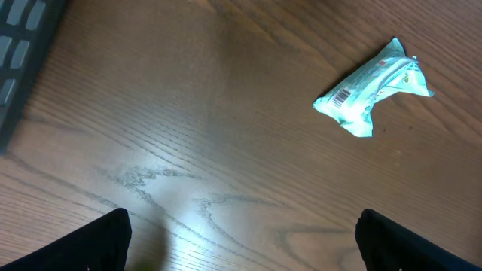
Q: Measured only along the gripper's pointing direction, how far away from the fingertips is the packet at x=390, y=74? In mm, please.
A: 194 millimetres.
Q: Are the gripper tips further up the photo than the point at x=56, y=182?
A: No.
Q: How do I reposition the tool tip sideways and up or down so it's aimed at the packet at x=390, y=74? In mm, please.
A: Right: 159 millimetres, then up: 16 millimetres.
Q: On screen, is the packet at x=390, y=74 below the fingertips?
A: No.
